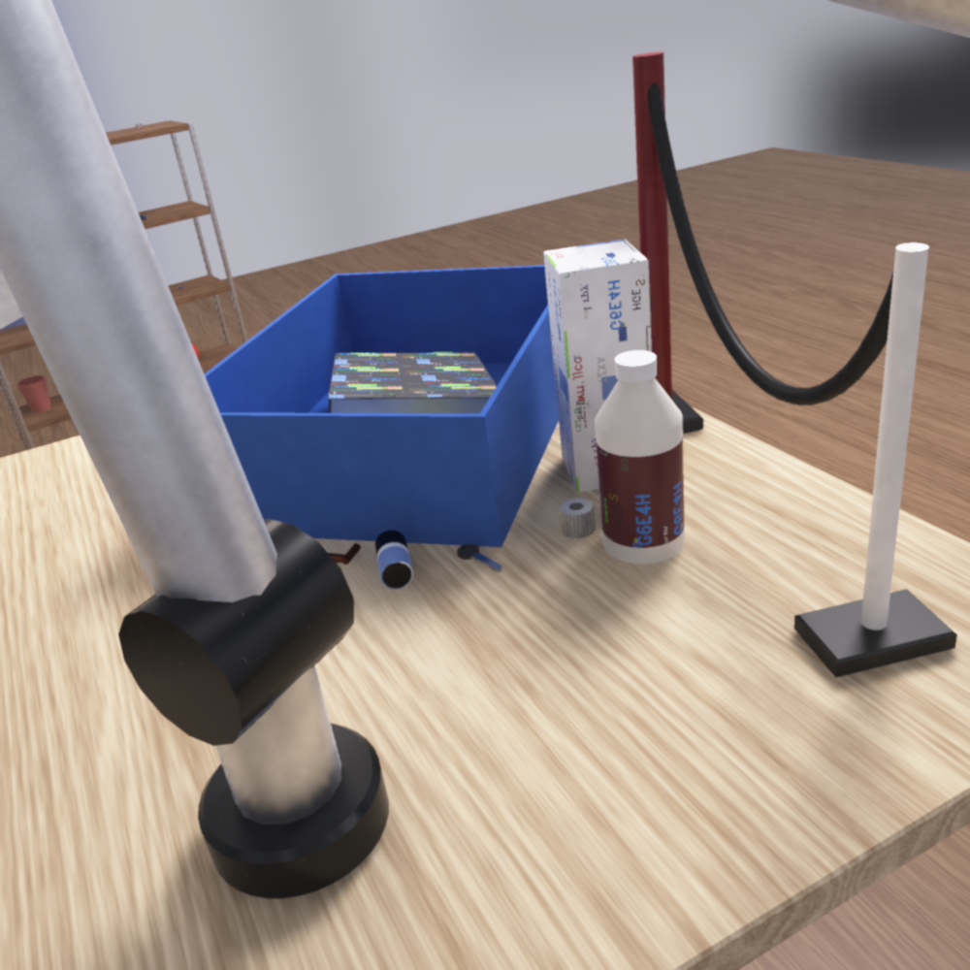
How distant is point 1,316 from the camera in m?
4.828

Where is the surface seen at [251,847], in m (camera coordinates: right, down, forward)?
(-0.121, 0.188, 0.481)

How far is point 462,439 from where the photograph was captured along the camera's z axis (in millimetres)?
727

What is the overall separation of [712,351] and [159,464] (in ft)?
10.459

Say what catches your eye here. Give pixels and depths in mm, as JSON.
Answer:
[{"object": "gear", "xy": [577, 518], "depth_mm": 758}, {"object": "battery", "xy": [394, 560], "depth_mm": 723}]

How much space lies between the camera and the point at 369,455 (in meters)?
0.758

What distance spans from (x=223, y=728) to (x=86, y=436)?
0.487 feet

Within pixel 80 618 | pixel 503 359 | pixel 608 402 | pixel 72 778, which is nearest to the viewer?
pixel 72 778

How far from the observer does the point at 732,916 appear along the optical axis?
0.453m

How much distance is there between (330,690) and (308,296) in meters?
0.561

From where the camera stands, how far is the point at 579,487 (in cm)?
82.9

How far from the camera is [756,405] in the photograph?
2958 millimetres

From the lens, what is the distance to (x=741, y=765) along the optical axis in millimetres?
535

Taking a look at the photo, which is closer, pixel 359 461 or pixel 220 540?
pixel 220 540

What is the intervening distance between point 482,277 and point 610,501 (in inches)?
17.94

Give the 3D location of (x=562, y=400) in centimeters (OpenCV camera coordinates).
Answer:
(6.9, -7.6, 83.1)

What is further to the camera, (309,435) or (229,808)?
(309,435)

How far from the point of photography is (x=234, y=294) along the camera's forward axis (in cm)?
254.7
